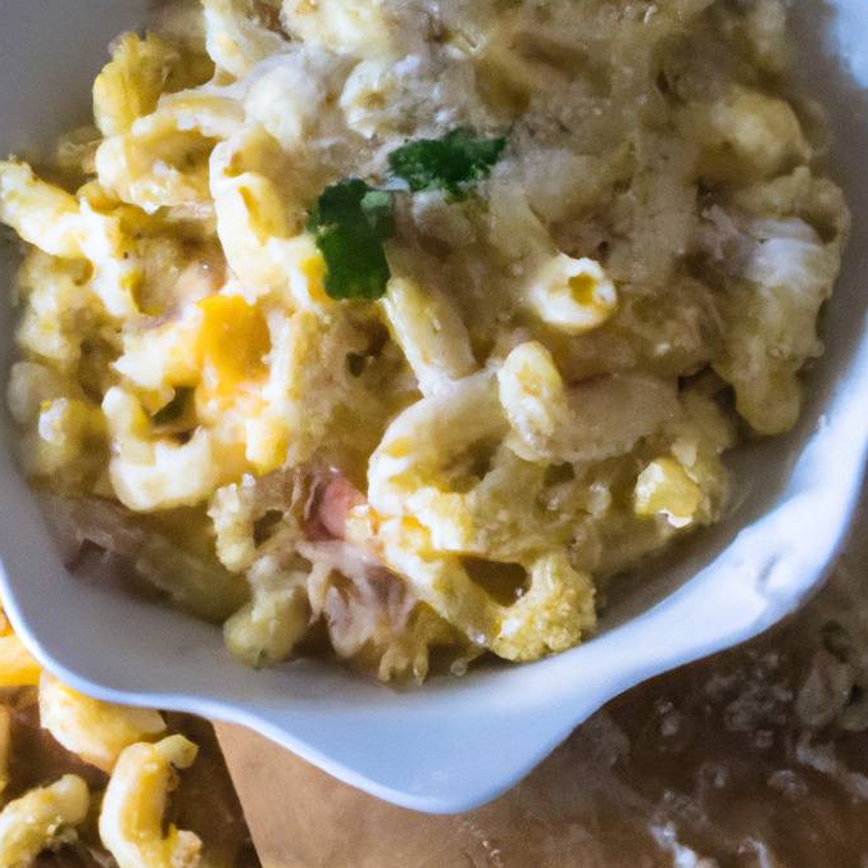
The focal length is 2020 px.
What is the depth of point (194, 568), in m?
0.307
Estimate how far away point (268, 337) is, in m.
0.300
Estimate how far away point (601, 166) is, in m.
0.298
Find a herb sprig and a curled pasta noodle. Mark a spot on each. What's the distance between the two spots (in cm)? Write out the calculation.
Herb sprig: at (372, 213), depth ≈ 28.9 cm
Curled pasta noodle: at (262, 223), depth ≈ 29.0 cm
Offset across the image ≈ 1.6 cm
Depth offset = 29.0 − 28.9 = 0.1 cm
Total distance = √(offset across the image² + depth offset²) = √(1.6² + 0.1²) = 1.6 cm
